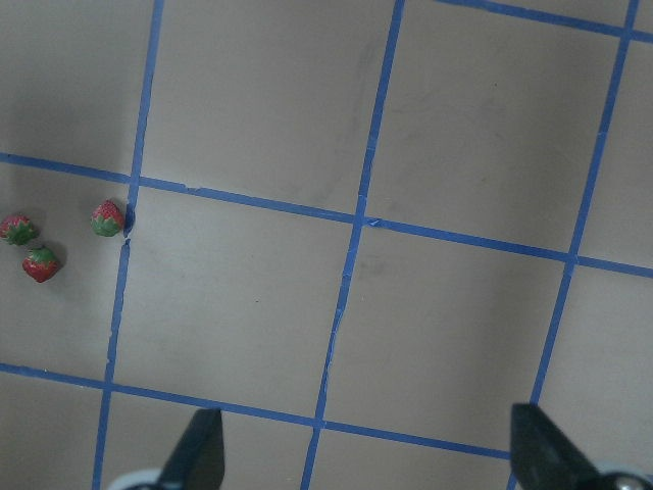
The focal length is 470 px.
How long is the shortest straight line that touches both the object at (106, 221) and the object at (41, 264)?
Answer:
about 6.0 cm
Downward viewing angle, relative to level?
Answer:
about 82°
